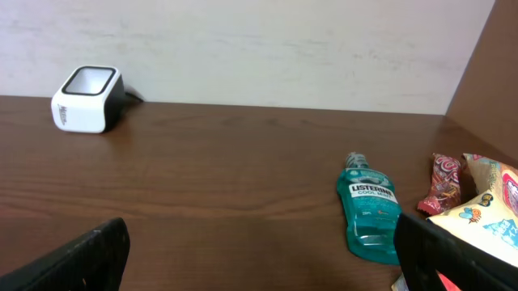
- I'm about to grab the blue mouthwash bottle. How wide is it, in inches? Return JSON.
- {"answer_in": 2.6}
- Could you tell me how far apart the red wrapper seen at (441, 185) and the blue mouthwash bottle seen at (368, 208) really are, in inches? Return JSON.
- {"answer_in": 6.5}
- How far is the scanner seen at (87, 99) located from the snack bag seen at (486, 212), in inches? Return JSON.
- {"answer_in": 22.5}
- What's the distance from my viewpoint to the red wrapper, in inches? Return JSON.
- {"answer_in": 15.2}
